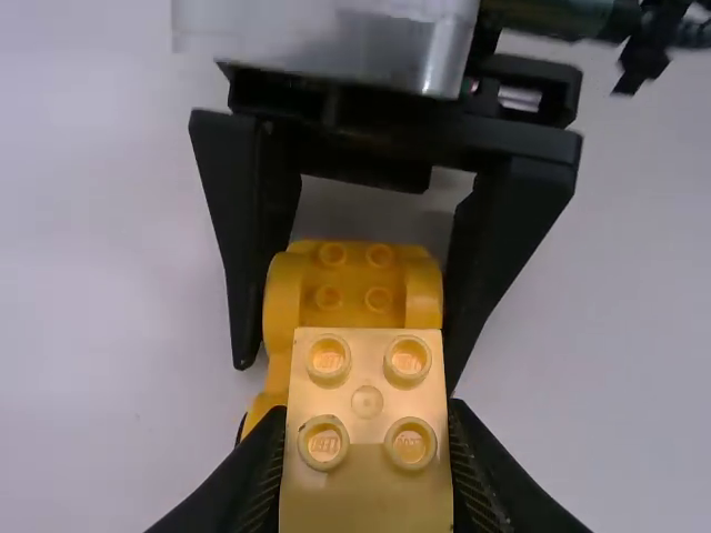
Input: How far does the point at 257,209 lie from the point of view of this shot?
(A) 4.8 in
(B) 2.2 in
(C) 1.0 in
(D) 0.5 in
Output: A
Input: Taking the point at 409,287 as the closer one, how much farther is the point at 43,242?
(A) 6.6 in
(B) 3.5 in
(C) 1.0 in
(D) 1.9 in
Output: D
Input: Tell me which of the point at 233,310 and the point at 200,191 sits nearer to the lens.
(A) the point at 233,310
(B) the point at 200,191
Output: A
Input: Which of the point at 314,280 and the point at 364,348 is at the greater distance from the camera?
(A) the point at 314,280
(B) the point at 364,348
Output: A
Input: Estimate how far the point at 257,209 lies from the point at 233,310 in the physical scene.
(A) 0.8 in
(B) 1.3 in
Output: B
